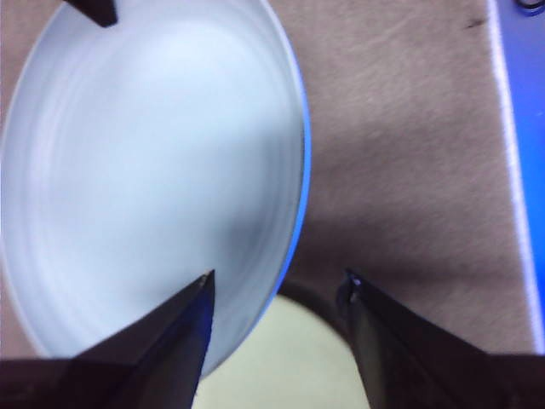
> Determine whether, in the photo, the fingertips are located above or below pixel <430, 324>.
Above
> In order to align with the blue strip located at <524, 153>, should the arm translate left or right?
Right
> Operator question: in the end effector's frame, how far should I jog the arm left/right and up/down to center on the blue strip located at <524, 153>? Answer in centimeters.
Right 13.3 cm, up 2.4 cm
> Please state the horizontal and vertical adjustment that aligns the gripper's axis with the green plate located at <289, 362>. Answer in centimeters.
Right 0.8 cm, down 14.0 cm
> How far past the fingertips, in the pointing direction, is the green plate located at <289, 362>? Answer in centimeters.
11.5 cm
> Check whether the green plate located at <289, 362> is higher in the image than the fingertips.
No
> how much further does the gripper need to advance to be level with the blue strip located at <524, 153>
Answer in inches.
3.6 in
